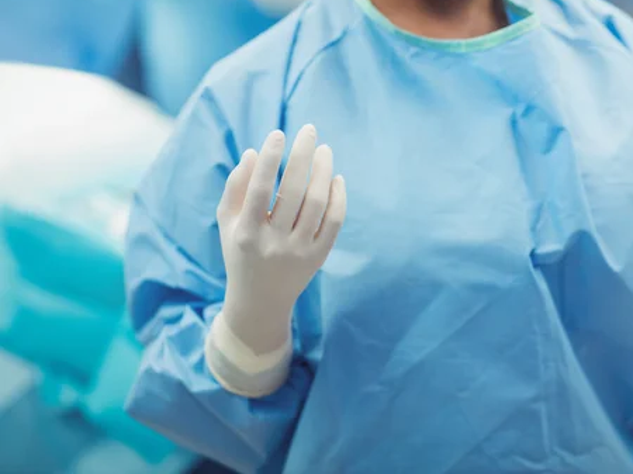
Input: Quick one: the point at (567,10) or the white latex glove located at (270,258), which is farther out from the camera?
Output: the point at (567,10)
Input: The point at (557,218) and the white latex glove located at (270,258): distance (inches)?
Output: 11.1 in
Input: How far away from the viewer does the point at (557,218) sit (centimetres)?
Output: 124.9 cm
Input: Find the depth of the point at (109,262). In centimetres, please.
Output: 158.7 cm
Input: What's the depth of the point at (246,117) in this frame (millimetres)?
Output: 1263 mm
